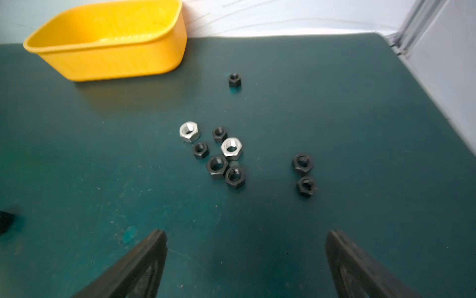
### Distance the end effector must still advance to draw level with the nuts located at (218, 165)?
It's 0.112 metres.

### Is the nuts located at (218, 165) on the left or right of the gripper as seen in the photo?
Left, I think.

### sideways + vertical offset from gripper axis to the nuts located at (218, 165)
Shift 0.028 metres to the left and 0.023 metres down.

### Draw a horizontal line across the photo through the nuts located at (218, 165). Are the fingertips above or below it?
In the photo, the fingertips are below the nuts located at (218, 165).

